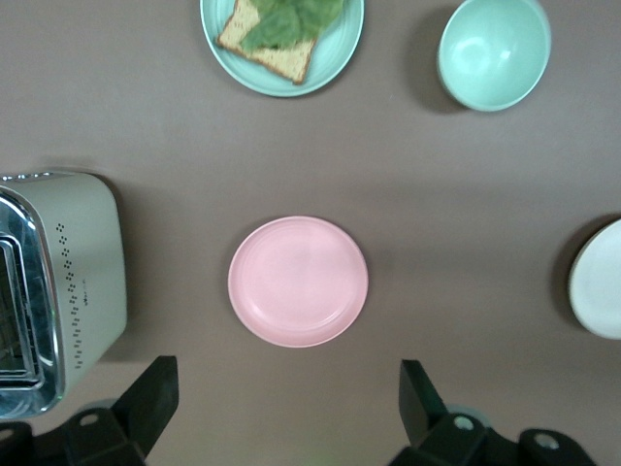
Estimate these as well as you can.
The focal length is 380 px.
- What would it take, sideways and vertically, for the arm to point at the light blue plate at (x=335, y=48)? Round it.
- 4 cm right; 28 cm up
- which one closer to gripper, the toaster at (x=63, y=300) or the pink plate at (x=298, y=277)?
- The toaster
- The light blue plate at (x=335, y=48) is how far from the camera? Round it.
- Approx. 48 cm
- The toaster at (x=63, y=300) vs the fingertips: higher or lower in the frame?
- Higher
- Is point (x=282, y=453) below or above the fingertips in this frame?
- Below
